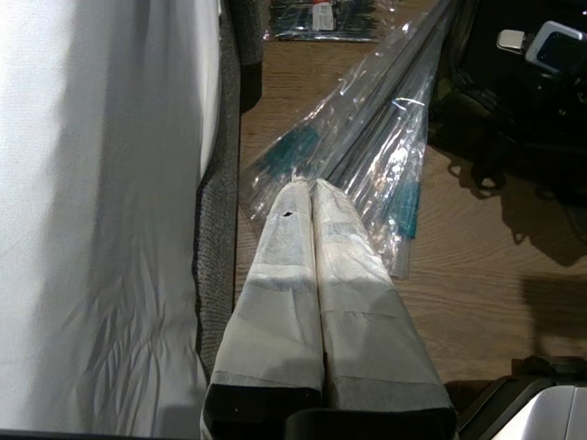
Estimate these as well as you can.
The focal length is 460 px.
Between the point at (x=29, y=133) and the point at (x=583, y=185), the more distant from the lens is the point at (x=583, y=185).
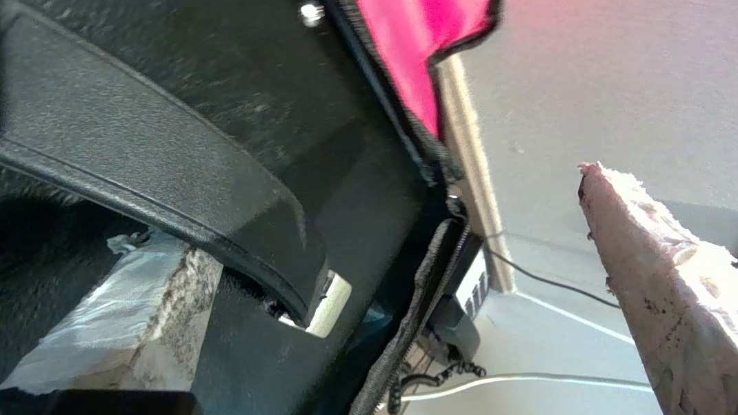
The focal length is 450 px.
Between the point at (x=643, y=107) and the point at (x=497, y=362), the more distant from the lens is the point at (x=497, y=362).
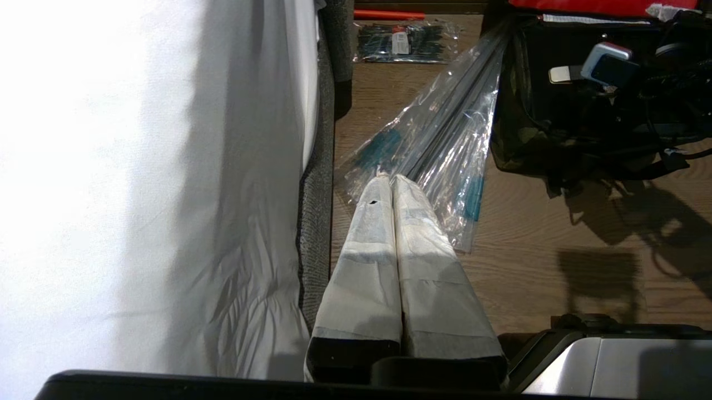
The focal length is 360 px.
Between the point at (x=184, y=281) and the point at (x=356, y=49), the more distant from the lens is the point at (x=356, y=49).
